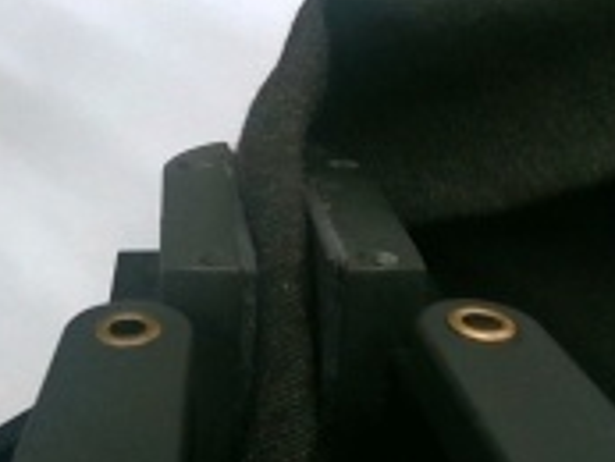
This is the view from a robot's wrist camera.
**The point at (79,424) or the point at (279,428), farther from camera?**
point at (279,428)

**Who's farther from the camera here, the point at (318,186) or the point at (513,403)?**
point at (318,186)

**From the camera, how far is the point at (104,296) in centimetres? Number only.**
23.0

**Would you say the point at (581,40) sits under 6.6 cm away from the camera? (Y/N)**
N

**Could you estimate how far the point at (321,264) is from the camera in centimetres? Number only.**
8.7

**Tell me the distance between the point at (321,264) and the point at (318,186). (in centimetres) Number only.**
1.6

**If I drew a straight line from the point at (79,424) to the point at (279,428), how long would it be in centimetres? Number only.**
3.1

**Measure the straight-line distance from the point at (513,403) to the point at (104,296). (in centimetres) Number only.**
18.3

